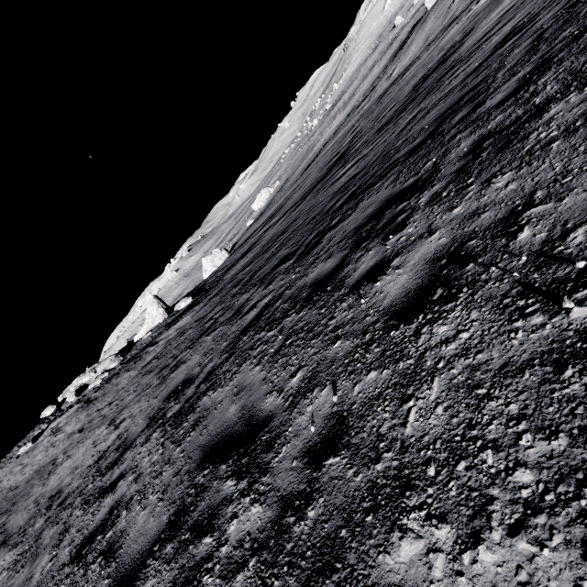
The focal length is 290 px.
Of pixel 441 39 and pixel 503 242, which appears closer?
pixel 503 242

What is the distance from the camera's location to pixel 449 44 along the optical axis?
16.5 m

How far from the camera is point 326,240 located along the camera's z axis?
627cm

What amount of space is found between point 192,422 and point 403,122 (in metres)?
11.5

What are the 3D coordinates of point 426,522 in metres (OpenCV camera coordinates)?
(0.60, 1.04, 1.34)

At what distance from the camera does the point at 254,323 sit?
5895 mm

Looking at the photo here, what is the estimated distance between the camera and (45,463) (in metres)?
12.1

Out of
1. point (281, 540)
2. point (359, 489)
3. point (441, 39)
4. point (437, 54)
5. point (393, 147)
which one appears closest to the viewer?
point (359, 489)

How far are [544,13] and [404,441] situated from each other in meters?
10.8

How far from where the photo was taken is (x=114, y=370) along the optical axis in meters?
17.8

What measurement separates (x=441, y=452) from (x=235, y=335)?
5276 mm

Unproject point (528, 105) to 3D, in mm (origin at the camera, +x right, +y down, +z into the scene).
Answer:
(2870, -2288, 3580)

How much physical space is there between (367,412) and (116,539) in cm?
389

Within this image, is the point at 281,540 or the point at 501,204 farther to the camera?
the point at 501,204

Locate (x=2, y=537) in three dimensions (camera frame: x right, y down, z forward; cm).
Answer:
(-843, 708, 850)

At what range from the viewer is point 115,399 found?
12500 millimetres

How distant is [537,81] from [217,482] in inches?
246

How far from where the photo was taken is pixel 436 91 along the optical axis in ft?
33.6

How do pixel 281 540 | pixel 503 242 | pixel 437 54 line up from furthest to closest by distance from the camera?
pixel 437 54
pixel 503 242
pixel 281 540

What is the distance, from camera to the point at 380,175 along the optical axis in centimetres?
702

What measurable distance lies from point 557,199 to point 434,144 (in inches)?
157

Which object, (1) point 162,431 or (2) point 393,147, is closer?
(1) point 162,431

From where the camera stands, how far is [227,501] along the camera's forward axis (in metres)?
2.52
